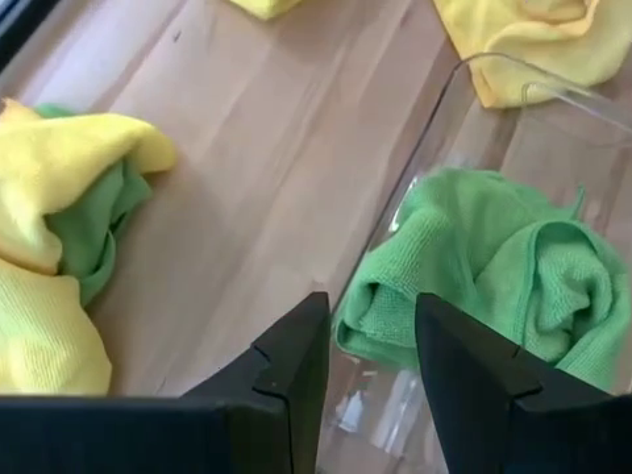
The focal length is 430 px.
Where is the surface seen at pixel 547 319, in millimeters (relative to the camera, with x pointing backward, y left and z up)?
(-231, -130, -46)

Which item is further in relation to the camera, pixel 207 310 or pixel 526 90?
pixel 526 90

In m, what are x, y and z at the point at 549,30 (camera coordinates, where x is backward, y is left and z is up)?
(-0.355, -0.201, 0.178)

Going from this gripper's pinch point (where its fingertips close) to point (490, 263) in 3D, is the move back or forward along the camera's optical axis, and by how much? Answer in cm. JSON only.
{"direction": "forward", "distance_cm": 14.4}

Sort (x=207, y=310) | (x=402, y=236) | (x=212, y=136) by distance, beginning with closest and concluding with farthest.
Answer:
(x=402, y=236) → (x=207, y=310) → (x=212, y=136)

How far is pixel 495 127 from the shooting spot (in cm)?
35.7

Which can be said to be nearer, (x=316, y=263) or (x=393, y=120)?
(x=316, y=263)

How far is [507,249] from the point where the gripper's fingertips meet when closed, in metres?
0.17

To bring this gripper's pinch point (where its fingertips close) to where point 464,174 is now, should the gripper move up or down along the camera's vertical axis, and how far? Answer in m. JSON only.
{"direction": "up", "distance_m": 0.061}

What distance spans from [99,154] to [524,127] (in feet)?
1.07

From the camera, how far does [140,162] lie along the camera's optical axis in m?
0.30

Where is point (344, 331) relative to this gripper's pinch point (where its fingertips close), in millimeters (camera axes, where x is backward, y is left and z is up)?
(-157, -2, -39)

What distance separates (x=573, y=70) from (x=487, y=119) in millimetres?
89

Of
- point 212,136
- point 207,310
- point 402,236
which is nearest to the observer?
point 402,236

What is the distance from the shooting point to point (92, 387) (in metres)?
0.27

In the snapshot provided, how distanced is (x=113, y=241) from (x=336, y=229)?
0.17 m

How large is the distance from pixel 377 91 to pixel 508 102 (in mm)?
113

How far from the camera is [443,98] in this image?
1.195 feet

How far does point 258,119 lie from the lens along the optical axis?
35.7 centimetres

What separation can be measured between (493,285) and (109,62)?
351mm

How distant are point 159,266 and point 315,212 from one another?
0.12 m

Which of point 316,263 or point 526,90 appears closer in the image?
point 316,263

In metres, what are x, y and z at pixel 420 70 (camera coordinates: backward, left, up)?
(-0.371, -0.092, 0.147)

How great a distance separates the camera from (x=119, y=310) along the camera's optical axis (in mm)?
315

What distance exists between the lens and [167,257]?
32.5cm

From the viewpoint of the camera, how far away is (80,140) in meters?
0.26

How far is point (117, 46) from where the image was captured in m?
0.37
